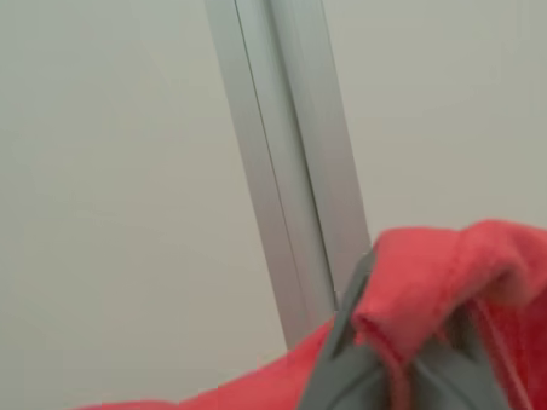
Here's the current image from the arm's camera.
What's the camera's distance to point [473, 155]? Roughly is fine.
It's about 32 cm away.

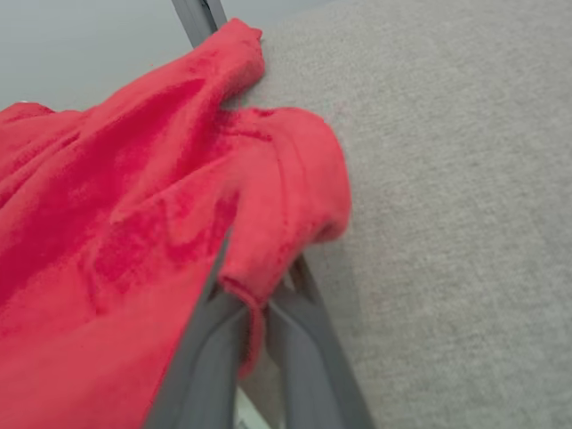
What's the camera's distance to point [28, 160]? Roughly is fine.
It's about 22 cm away.

